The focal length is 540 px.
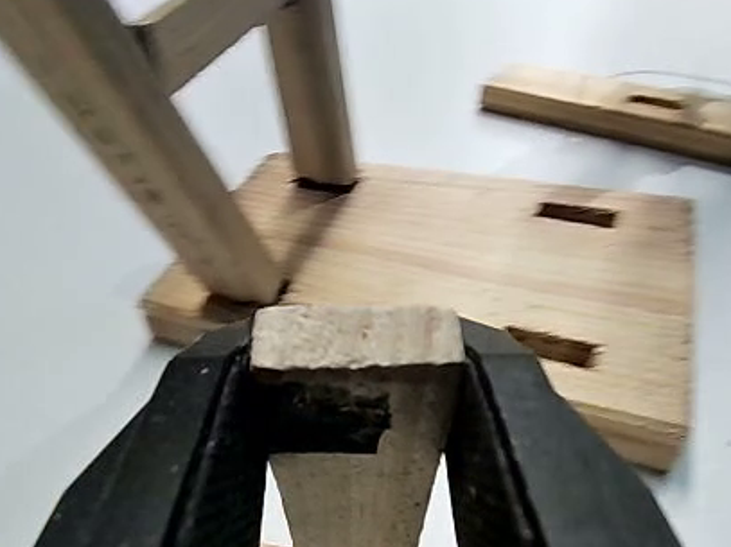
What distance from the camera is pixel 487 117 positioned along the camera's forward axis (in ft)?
1.24

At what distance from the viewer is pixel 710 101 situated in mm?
333

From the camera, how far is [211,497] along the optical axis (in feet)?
0.20

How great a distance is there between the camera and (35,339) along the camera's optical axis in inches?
10.31

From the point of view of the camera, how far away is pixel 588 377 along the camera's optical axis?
19.6 centimetres

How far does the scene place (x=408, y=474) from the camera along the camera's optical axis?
8.8 cm

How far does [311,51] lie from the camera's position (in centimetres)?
26.1

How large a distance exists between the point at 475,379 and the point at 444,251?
18.1cm

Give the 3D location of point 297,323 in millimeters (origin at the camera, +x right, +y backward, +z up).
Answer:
(-10, -76, -7)

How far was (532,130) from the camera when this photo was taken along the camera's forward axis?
0.36 meters

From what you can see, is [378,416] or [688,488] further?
[688,488]

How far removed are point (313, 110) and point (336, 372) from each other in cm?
22.7

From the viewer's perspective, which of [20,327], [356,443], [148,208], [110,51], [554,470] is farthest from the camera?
[20,327]

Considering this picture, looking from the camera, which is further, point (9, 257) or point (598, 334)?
point (9, 257)

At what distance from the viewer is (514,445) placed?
0.06m

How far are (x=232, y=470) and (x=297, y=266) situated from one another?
0.19 meters

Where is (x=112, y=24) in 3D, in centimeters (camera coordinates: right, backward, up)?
(-7.1, -15.3, 7.0)

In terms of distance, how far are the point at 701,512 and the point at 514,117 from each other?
26.8 centimetres

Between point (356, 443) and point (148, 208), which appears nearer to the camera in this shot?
point (356, 443)

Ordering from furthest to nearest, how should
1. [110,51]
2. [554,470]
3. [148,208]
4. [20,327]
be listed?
[20,327]
[148,208]
[110,51]
[554,470]

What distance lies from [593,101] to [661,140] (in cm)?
4.6

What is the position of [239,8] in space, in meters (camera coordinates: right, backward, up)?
(-0.048, -0.211, 0.101)

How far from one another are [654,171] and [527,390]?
0.969 feet
